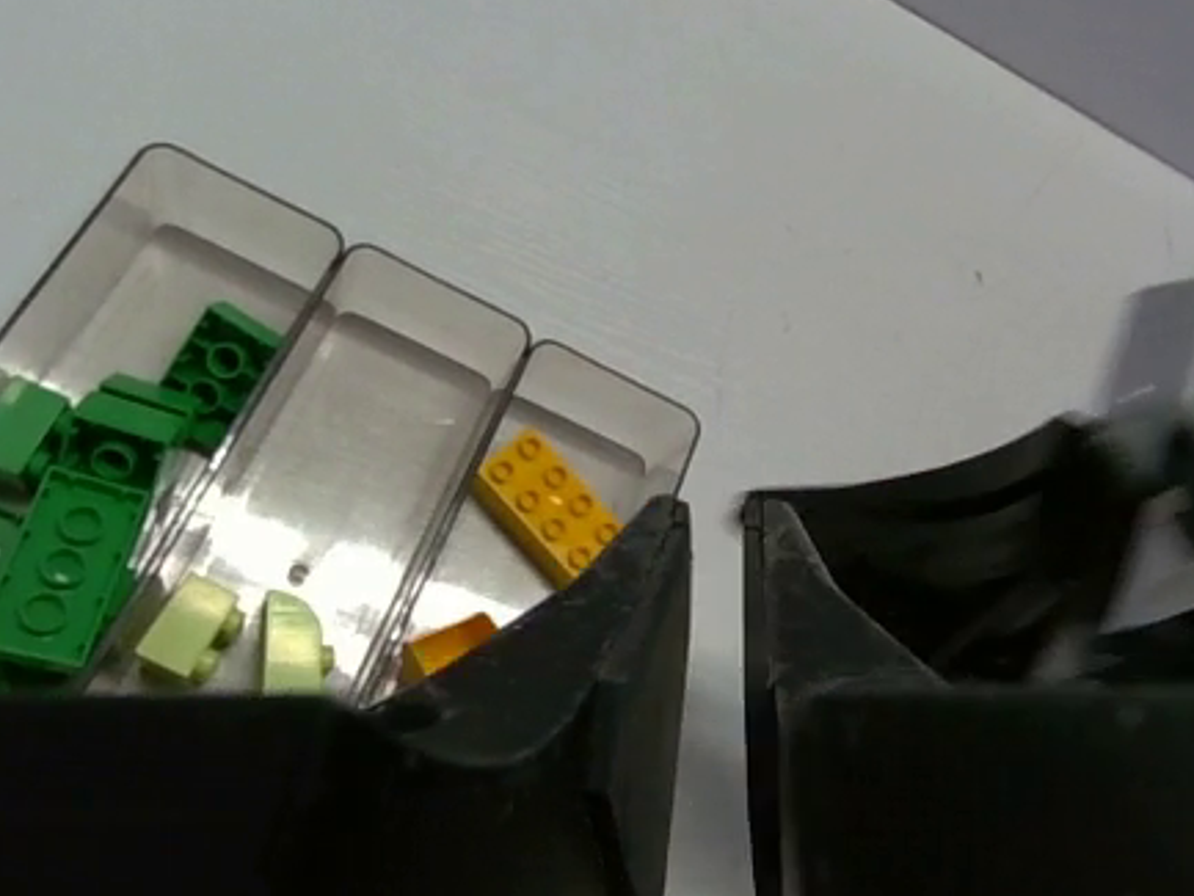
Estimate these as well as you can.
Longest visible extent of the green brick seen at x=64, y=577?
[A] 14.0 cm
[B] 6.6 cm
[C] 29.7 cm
B
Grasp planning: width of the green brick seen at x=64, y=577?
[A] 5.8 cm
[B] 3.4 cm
B
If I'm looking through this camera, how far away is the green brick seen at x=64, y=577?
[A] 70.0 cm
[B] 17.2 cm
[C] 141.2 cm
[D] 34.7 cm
D
